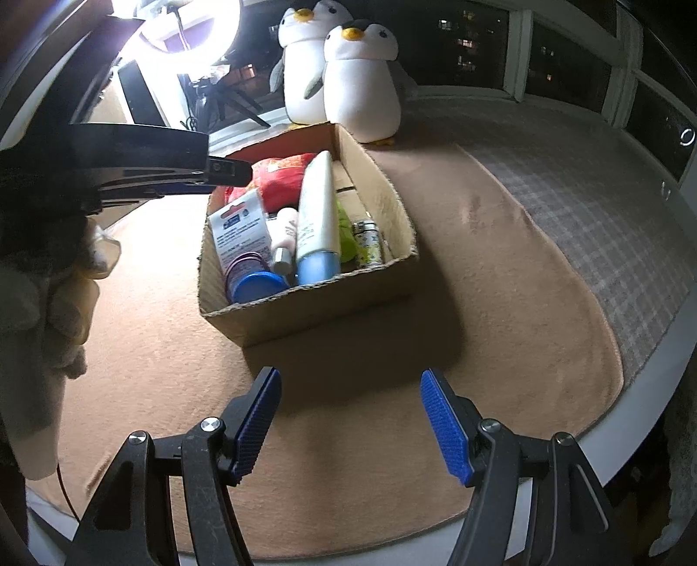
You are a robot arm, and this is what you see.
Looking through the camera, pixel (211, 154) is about 46.9 centimeters away.
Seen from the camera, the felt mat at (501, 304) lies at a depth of 21.9 centimeters.
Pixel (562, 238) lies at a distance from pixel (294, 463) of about 38.0 centimeters.
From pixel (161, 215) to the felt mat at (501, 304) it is 51.5 centimeters.
